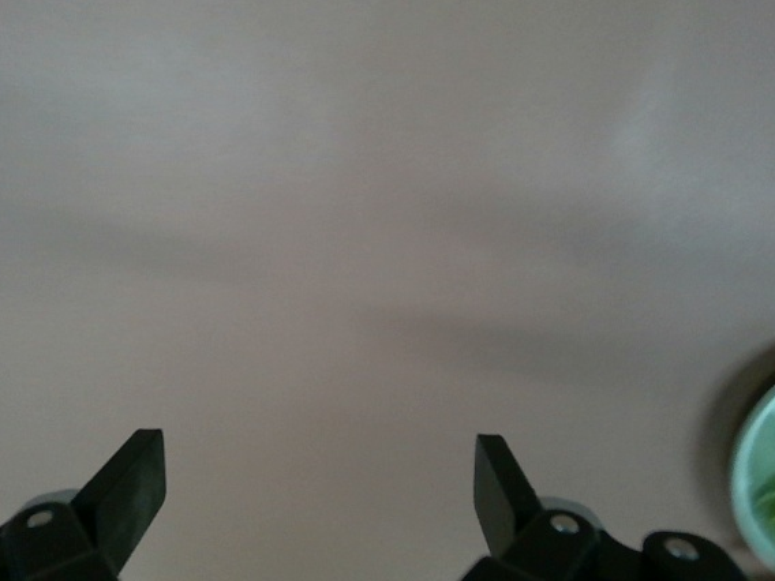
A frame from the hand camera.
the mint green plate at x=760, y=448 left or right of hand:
right
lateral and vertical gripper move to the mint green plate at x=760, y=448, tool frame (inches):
right: 12 / down: 4
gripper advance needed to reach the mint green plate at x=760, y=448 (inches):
8
